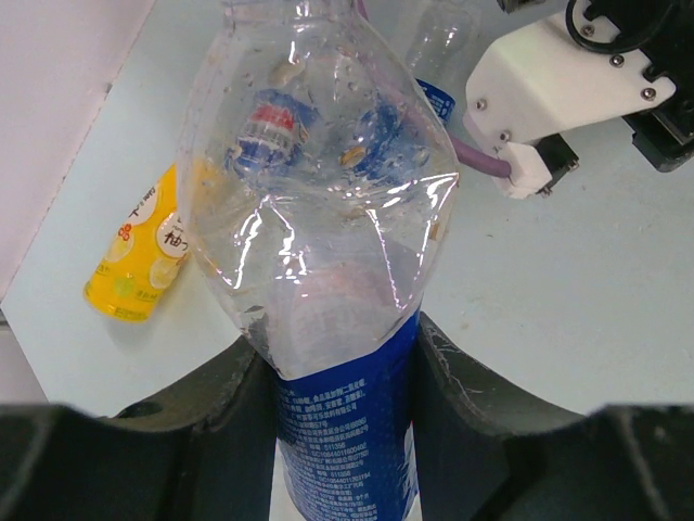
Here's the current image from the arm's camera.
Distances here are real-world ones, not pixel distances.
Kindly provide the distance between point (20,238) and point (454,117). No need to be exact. The distance is about 623 millimeters.
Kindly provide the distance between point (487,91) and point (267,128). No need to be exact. The distance is about 149 millimeters.
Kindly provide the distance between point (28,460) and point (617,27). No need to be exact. The distance is about 231 millimeters.
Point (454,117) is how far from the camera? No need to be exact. Estimated at 353 millimeters.
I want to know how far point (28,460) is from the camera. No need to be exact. About 32 millimeters from the camera.
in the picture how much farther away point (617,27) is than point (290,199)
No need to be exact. About 97 millimeters.
